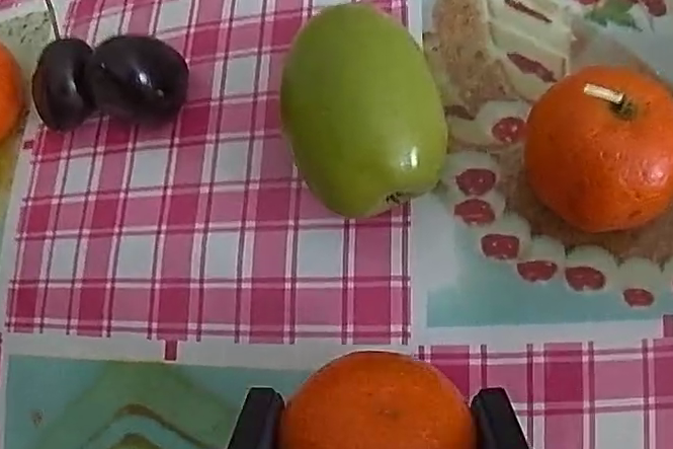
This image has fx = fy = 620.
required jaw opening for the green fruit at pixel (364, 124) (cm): 3.4
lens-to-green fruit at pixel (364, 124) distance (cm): 12.5
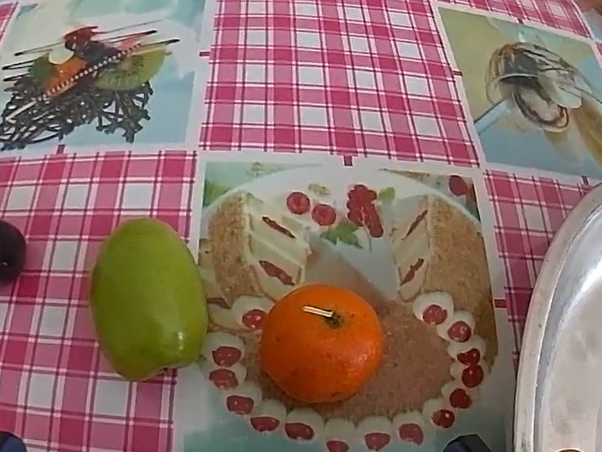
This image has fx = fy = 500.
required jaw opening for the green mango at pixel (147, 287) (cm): 3.4
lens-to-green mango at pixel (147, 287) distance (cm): 14.3
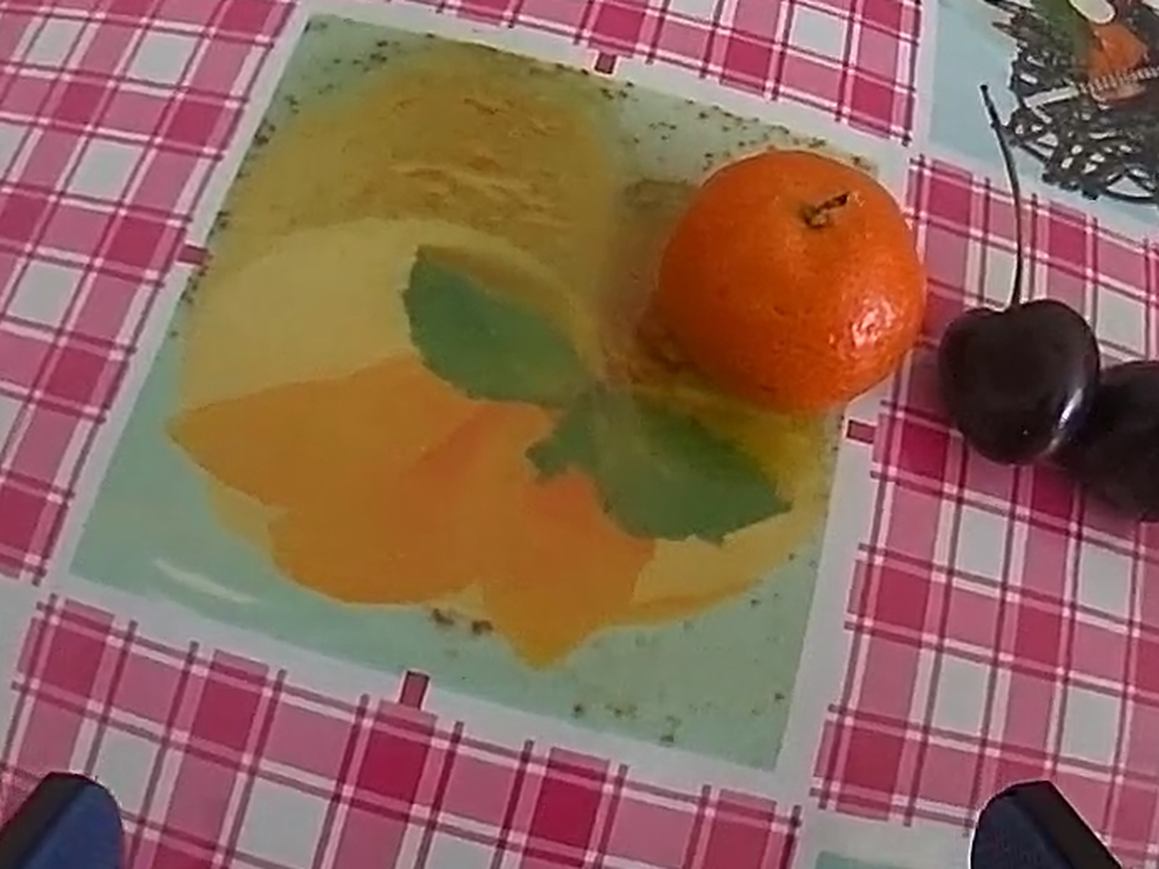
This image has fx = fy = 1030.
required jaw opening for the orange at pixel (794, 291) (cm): 3.9
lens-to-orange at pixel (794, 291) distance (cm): 13.7
